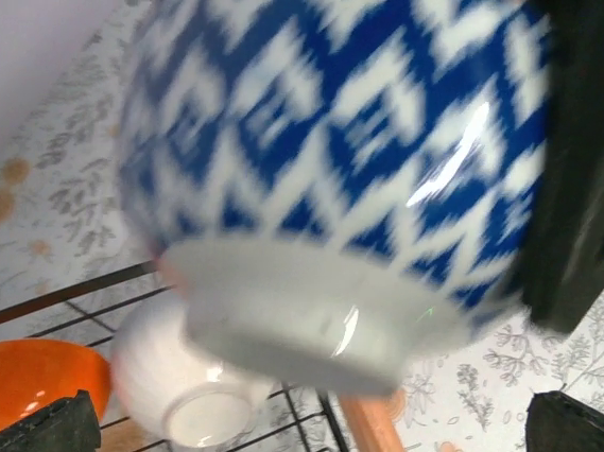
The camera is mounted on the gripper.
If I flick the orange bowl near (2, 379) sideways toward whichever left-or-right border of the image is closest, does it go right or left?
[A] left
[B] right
[A] left
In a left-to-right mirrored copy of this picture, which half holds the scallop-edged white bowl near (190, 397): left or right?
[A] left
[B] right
[B] right
